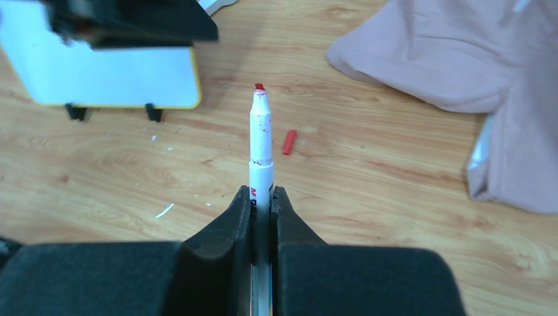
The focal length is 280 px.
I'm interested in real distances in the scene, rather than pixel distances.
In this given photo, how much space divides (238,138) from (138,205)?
0.194m

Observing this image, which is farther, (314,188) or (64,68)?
(64,68)

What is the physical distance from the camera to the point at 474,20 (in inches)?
14.35

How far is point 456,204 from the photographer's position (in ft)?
1.262

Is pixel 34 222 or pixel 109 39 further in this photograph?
pixel 34 222

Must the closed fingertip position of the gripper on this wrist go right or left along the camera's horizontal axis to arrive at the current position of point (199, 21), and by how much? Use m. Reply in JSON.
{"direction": "left", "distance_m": 0.050}

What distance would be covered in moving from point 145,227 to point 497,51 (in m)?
0.554

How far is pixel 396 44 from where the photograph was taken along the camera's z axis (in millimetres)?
450

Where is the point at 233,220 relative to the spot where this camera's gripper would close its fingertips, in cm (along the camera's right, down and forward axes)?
(-0.9, 0.2, -5.2)

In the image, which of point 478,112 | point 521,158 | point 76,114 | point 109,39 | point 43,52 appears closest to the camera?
point 109,39

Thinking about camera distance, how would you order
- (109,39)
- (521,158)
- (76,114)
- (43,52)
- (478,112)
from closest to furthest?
1. (109,39)
2. (521,158)
3. (478,112)
4. (43,52)
5. (76,114)

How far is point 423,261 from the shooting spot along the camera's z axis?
33 millimetres

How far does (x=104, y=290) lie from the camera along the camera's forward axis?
31 millimetres

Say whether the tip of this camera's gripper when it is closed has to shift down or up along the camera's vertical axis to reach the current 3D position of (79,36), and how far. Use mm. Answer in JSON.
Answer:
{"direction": "up", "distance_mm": 97}

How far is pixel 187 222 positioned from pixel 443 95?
0.420 meters

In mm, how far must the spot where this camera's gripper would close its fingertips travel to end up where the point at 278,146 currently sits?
308

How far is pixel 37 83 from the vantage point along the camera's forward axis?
502 mm

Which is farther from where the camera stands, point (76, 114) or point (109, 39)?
point (76, 114)

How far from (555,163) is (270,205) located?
0.412 m

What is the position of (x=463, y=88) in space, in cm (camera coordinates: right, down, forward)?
(26.0, -9.4, 38.9)

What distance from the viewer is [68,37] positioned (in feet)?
0.607

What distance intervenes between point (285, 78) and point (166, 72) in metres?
0.197

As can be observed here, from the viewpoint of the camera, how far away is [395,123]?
439mm

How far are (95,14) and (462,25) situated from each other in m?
0.430

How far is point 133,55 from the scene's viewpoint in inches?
17.28

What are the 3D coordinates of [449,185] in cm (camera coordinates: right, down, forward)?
(24.4, 4.1, 39.4)

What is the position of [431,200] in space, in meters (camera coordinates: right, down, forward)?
(0.216, 0.061, 0.391)
